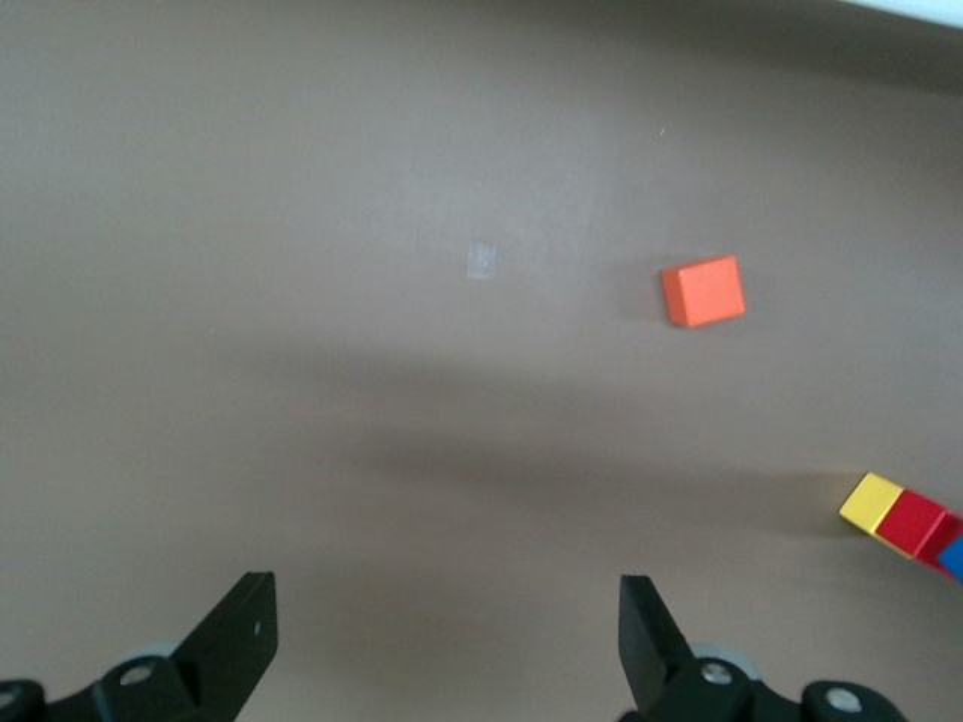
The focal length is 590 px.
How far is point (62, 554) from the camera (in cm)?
56.3
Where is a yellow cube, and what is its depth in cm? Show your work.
Location: (874, 497)
Endpoints: (859, 526), (883, 479)
Size in pixels = √((883 - 859)² + (526 - 479)²) = 53 px
True size ≈ 4.9 cm
Depth = focal length · true size / size in pixels = 590 · 4.9 / 53 = 54.5 cm
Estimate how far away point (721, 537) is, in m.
0.570
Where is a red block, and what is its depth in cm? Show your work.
Location: (914, 518)
Endpoints: (899, 548), (929, 500)
Size in pixels = √((929 - 899)² + (548 - 500)²) = 57 px
True size ≈ 4.9 cm
Depth = focal length · true size / size in pixels = 590 · 4.9 / 57 = 50.7 cm
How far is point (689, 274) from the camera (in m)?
0.479
